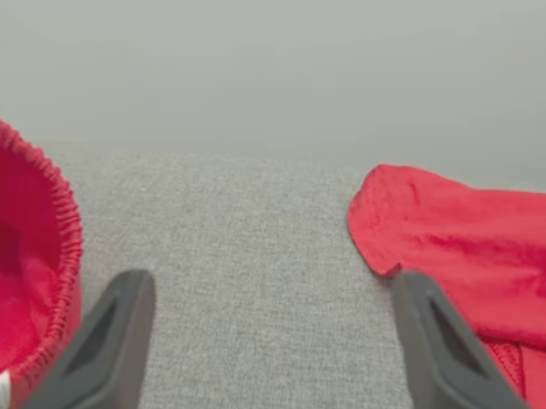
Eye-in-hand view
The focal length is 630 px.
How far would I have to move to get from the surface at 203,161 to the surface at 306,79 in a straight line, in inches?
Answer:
12.8
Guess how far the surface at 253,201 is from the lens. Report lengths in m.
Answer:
0.347
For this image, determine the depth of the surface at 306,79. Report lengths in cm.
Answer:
69.2
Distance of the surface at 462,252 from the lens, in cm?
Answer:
28.7
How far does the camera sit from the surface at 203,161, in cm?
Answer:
39.4
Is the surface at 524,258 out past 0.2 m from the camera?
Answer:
yes
